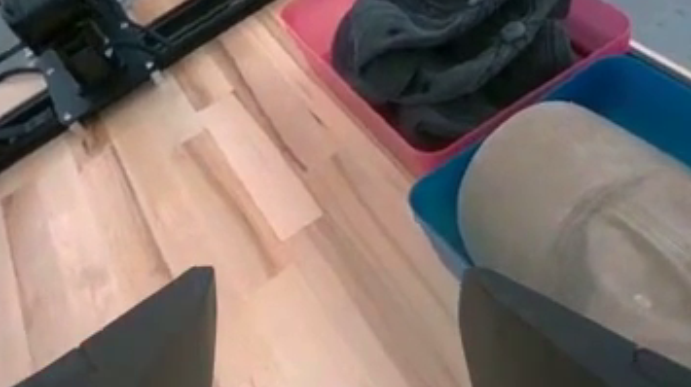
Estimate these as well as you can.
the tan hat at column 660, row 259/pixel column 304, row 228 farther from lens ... Pixel column 304, row 228.
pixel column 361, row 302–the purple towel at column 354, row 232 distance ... Not visible.
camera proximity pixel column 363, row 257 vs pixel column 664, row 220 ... Pixel column 664, row 220.
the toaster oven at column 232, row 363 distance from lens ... Not visible.
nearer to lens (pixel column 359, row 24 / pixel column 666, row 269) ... Pixel column 666, row 269.
